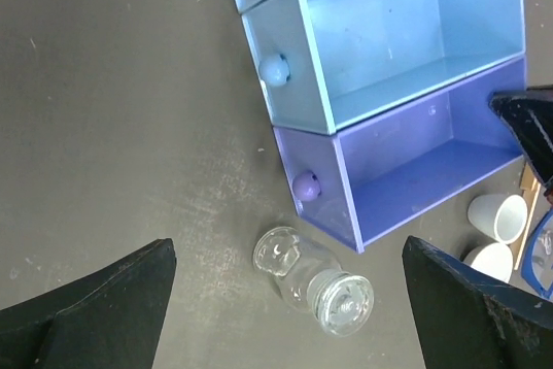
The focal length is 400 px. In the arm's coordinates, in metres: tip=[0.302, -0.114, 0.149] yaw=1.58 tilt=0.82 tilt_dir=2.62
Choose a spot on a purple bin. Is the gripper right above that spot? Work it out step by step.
Purple bin: at (363, 180)
Where the gripper would land: (191, 192)
Offset right in the image ~ 0.135 m
Offset up in the image ~ 0.000 m
Image right, in the arm's axes = (cos(yaw), sin(yaw)) = (cos(1.58), sin(1.58)) = (-0.009, 1.000)
Image up, in the arm's axes = (-sin(yaw), cos(yaw)) = (-1.000, -0.009)
Move = offset right * image right + offset up * image up = 0.135 * (-0.009, 1.000) + 0.000 * (-1.000, -0.009) = (-0.001, 0.135) m
New position = tip + move = (0.302, -0.114) + (-0.001, 0.135) = (0.301, 0.021) m
Length of the move = sqrt((-0.001)**2 + 0.135**2) = 0.135 m
Lined up (within 0.02 m)? 0.135 >= 0.02, so no
